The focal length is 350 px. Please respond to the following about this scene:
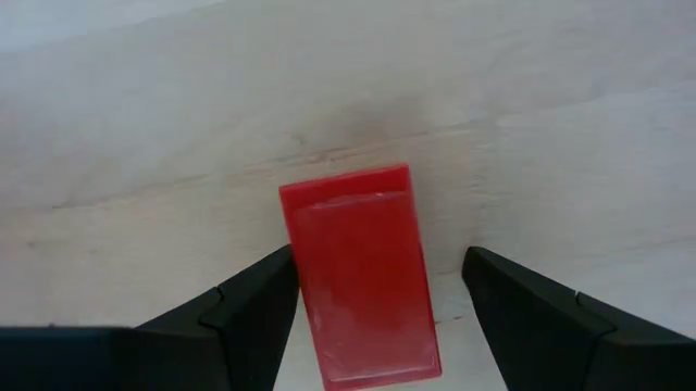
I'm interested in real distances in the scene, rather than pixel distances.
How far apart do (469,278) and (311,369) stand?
5.6 cm

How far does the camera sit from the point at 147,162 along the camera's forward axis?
9.8 cm

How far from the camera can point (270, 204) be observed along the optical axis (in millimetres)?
99

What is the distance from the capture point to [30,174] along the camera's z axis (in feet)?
0.327

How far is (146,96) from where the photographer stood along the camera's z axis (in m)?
0.095

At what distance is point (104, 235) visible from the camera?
102 millimetres

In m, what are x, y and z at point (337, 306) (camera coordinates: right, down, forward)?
(-0.003, 0.026, 0.084)

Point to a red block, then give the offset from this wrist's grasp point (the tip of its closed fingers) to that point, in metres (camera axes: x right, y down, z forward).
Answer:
(361, 273), offset (-0.008, -0.002, -0.026)

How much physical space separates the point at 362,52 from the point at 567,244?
3.06 inches

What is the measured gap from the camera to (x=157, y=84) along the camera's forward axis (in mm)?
94

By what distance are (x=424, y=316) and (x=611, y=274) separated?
59mm

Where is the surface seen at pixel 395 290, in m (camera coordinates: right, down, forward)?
(0.011, 0.022, 0.084)

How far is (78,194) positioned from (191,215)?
3.3cm

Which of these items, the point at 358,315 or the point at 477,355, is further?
the point at 477,355

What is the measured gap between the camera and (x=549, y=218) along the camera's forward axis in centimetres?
9.8

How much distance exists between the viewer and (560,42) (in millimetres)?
89
